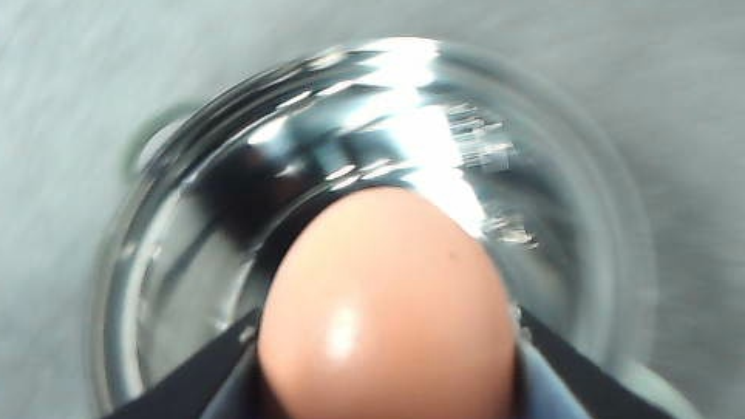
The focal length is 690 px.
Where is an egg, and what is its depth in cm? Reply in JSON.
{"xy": [387, 333], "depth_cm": 10.0}
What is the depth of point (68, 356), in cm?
46.9
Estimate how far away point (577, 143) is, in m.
0.296
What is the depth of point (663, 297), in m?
0.392
